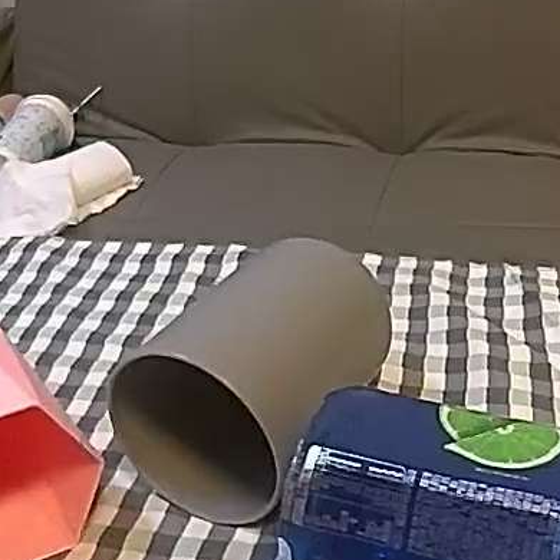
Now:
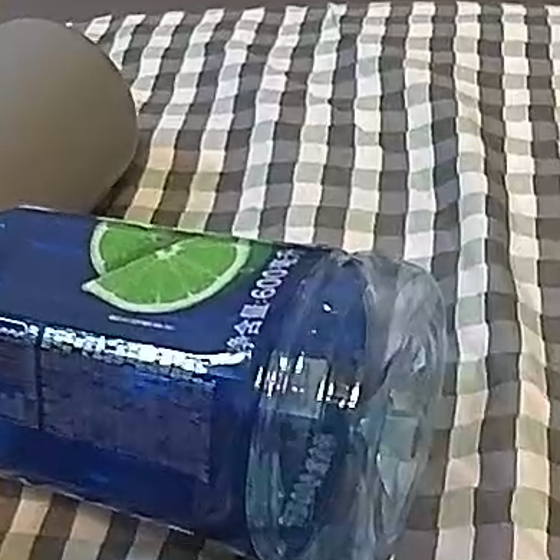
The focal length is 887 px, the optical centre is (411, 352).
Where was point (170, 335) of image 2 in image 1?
[527, 483]
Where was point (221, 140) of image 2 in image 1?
[441, 365]
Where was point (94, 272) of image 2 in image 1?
[450, 437]
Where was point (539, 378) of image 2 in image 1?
out of view
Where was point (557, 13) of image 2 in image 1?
out of view
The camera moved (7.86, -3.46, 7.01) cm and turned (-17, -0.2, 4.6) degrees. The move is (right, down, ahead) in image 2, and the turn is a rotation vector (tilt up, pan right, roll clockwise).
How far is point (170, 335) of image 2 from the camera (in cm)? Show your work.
In image 1: (527, 483)
Lens distortion: too large to triangulate
Depth by eye ≈ 16.6 cm
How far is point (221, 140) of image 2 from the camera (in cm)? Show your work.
In image 1: (441, 365)
Lens distortion: too large to triangulate
Depth by eye ≈ 30.6 cm
